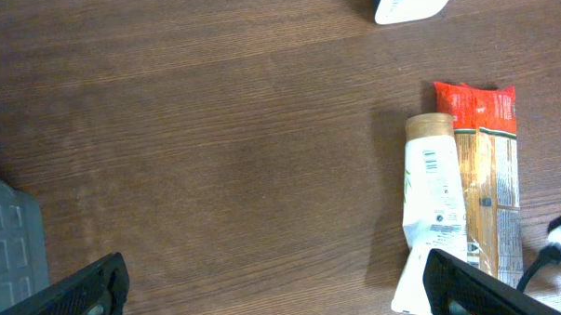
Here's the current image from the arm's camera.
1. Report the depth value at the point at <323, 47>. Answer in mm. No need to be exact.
Around 379 millimeters.
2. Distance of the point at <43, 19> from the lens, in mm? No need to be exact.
The point at <43, 19> sits about 373 millimeters away.
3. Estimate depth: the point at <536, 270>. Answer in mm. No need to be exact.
About 318 millimeters.
